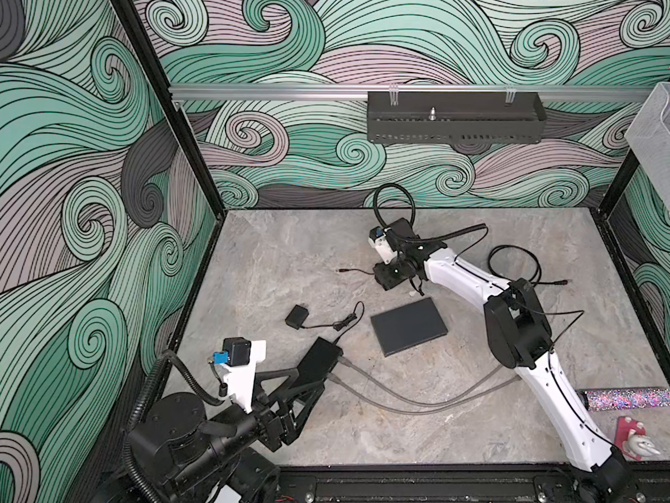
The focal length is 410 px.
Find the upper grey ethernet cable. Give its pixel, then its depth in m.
(347, 363), 0.922 m
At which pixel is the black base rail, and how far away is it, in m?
(433, 494), 0.764 m
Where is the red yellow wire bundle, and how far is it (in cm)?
(283, 497), 73.8 cm
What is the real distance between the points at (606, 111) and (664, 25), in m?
0.213
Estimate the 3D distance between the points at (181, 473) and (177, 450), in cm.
5.1
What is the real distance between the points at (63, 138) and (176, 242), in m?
0.393
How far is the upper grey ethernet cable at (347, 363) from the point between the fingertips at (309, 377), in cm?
31.8
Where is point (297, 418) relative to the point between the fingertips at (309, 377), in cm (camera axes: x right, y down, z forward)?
-0.3, 3.7, -5.9
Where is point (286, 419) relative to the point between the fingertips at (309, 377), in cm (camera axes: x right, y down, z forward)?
-1.1, 2.5, -8.8
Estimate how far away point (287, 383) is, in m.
0.624
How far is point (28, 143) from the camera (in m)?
0.621
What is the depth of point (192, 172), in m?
1.137
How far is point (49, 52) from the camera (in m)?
0.672
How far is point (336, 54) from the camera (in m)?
0.934
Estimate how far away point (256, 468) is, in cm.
66.0
